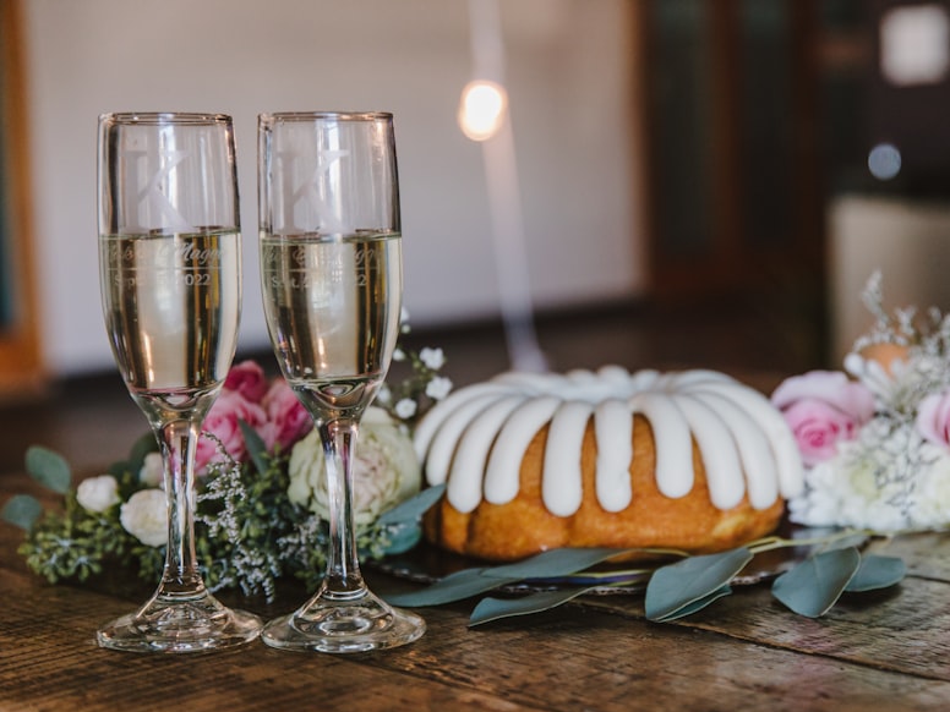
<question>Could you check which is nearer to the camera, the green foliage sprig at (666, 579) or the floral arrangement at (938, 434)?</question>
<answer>The green foliage sprig</answer>
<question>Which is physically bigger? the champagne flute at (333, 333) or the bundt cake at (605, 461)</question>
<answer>The champagne flute</answer>
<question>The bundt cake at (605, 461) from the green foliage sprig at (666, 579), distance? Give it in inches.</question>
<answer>3.9in</answer>
